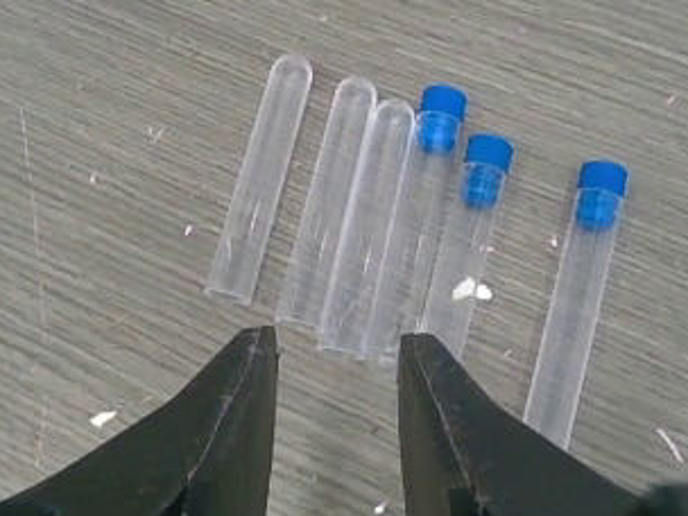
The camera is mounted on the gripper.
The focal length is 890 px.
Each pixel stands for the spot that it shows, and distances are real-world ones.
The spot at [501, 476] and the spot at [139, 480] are 3.4 cm apart.
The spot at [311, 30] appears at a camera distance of 27.4 cm.
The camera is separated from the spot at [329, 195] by 25.3 cm.
